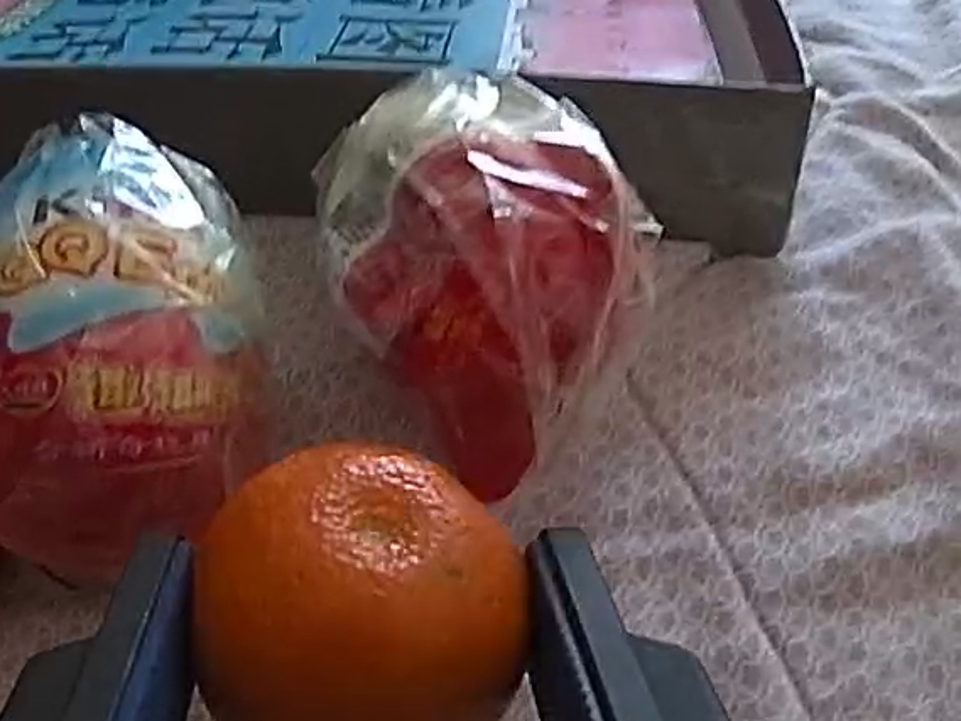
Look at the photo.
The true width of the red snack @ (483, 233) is 1.8 inches.
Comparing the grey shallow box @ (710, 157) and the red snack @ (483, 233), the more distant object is the grey shallow box.
